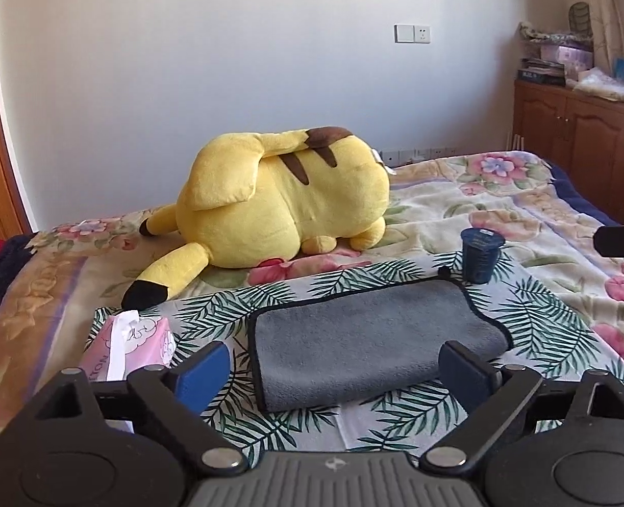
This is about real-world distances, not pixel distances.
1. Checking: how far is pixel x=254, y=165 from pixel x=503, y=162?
72.7 centimetres
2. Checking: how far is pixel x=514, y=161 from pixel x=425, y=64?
82.0 centimetres
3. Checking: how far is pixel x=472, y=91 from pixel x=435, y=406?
168.8 centimetres
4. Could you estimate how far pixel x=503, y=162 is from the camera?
95.0 centimetres
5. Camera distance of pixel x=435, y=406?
34.7 centimetres
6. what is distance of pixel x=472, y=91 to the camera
159.6 centimetres
